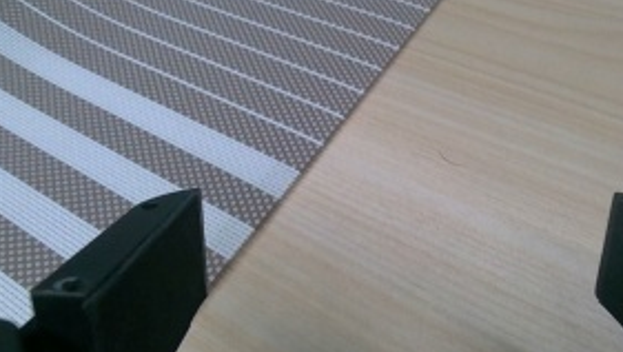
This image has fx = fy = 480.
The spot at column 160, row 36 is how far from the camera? 7.7 inches
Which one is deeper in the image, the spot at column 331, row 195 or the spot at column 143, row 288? the spot at column 331, row 195
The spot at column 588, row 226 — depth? 5.1 inches
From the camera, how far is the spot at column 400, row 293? 5.0 inches
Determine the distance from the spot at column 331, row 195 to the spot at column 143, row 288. 3.2 inches
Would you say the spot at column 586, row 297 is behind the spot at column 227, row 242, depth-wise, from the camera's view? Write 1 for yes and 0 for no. 0
